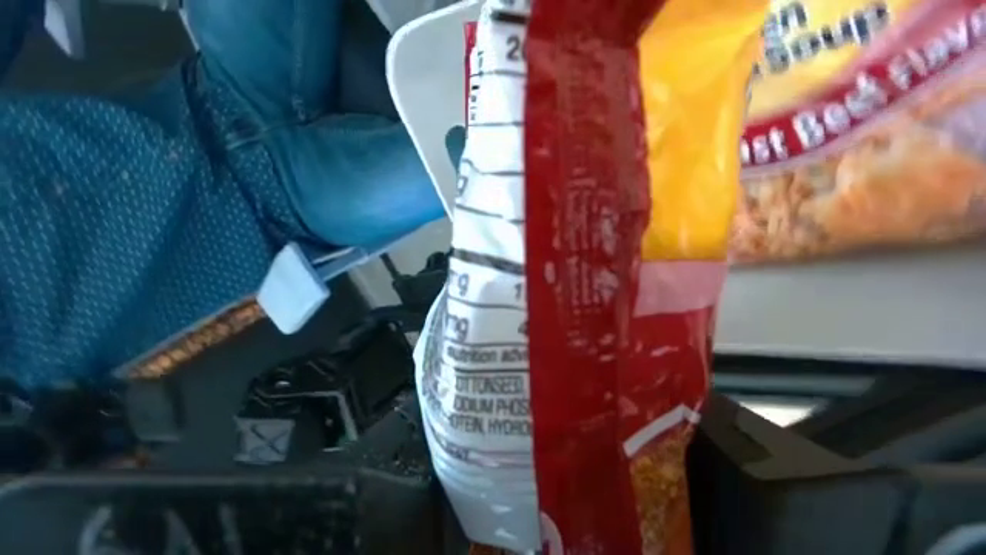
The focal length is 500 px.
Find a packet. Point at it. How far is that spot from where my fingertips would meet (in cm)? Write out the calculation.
Where the fingertips would meet: pixel (543, 366), depth ≈ 10.9 cm
Packet: pixel (563, 353), depth ≈ 5.8 cm
Ahead = object depth - fingertip depth = 5.8 - 10.9 = -5.1 cm
Right of the fingertips ≈ -0.3 cm
Down from the fingertips ≈ -1.0 cm
Straight-line distance = √(ahead² + right² + down²) = √((-5.1)² + (-0.3)² + (-1.0)²) = 5.2 cm
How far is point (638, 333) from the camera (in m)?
0.061
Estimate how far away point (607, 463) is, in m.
0.060
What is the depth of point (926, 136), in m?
0.126
